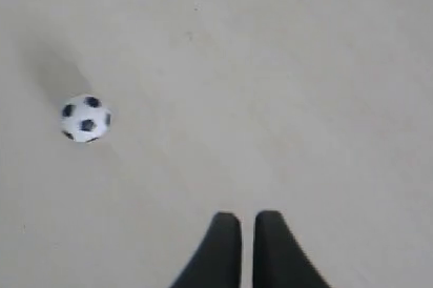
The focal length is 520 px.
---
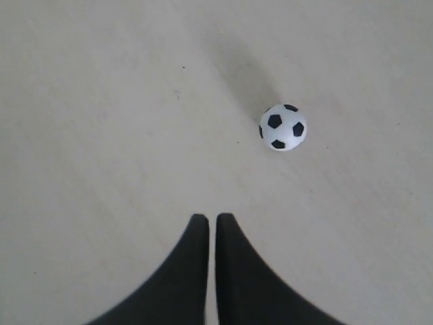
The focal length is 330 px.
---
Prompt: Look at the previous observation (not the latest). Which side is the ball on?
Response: Left.

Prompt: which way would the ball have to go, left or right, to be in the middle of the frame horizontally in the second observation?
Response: Left.

